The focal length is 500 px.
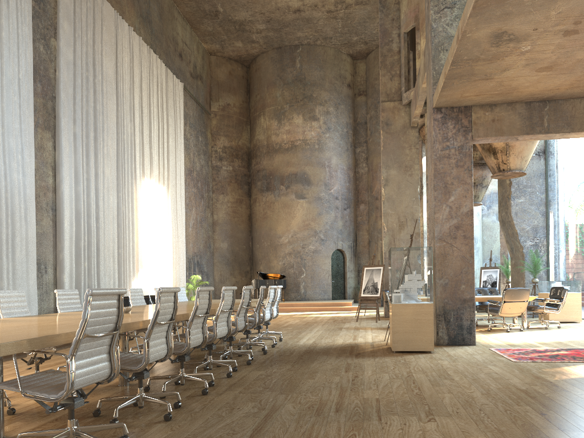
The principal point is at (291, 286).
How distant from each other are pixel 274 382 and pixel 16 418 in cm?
238

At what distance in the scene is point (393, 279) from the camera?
52.9m

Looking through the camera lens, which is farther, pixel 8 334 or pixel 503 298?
pixel 503 298

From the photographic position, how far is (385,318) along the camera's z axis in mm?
14738

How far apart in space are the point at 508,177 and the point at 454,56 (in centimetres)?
724

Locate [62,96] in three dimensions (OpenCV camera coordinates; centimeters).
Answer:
(-517, -430, 1129)

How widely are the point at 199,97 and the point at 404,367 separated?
18.5 m

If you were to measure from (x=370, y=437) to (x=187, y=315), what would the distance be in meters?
2.40

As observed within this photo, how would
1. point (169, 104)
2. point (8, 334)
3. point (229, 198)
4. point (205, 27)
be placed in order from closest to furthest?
1. point (8, 334)
2. point (169, 104)
3. point (205, 27)
4. point (229, 198)

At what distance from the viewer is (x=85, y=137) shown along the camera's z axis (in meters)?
12.3

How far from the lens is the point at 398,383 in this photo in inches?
201

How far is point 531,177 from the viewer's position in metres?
14.0

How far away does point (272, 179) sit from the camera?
2243 cm

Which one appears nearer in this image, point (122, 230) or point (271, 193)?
point (122, 230)

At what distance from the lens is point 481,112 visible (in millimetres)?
8008

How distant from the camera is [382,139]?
49.5ft

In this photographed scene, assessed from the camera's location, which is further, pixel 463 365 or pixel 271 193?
pixel 271 193

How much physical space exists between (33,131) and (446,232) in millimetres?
8454

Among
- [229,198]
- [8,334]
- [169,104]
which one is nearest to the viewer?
[8,334]

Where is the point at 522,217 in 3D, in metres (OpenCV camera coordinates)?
(6.44, -1.94, 14.03)

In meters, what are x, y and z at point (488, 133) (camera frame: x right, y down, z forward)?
(3.13, -2.44, 8.00)

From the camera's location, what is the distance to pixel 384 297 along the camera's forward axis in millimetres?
11206

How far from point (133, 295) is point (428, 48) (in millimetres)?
6323
